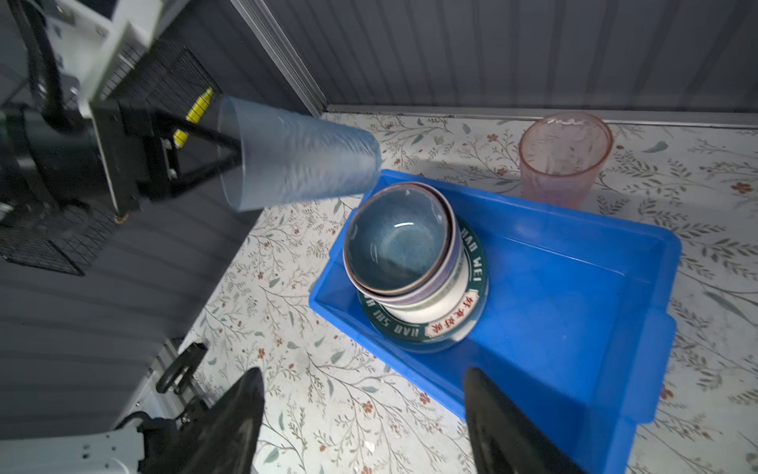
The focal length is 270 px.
In terms of the image's left and right, which way does the grey-blue bowl at (398, 231) go to reach the plastic bin at (569, 339)? -> right
Does the pink tumbler fall inside a 200 millimeters radius around the gripper's fingertips? (yes/no) -> no
Which vertical direction in the image is the pink tumbler from the grey-blue bowl at (398, 231)? Answer up or down. -> up
gripper goes 400 millimeters forward, fingertips past the plastic bin at (569, 339)? (yes/no) -> yes
